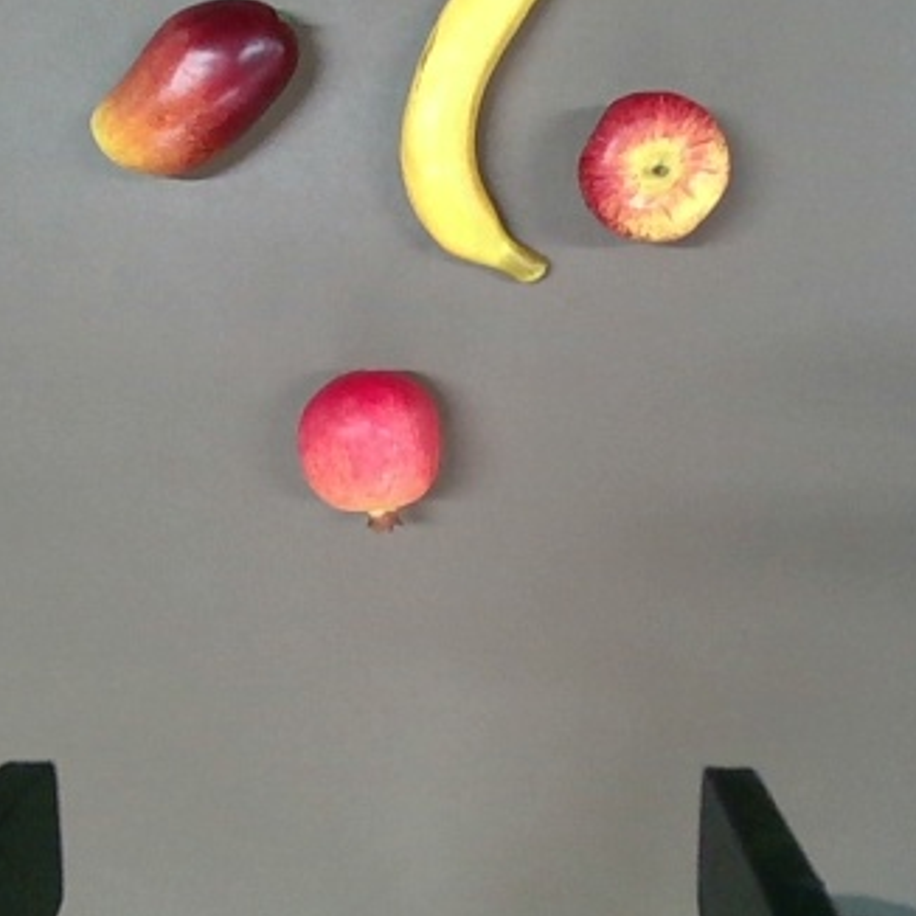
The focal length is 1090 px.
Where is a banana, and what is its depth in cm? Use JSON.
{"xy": [484, 12], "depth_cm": 54.5}
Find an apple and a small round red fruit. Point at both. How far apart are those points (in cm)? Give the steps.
Apple: pixel (653, 167), depth ≈ 52.3 cm
Small round red fruit: pixel (372, 434), depth ≈ 56.6 cm
Offset in the image plane ≈ 18.9 cm
Depth offset = 56.6 − 52.3 = 4.3 cm
Straight-line distance = √(offset in the image plane² + depth offset²) = √(18.9² + 4.3²) = 19.4 cm
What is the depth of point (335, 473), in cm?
57.1
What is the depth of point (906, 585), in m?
0.605
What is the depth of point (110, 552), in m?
0.670
